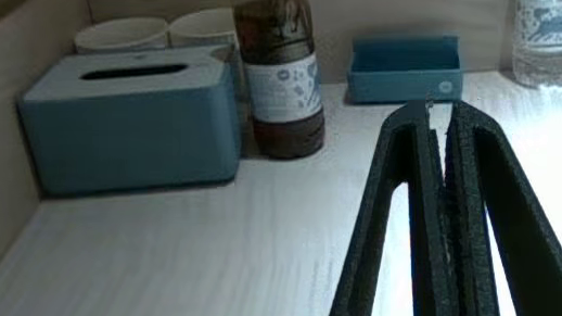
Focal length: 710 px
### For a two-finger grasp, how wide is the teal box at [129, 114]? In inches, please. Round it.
7

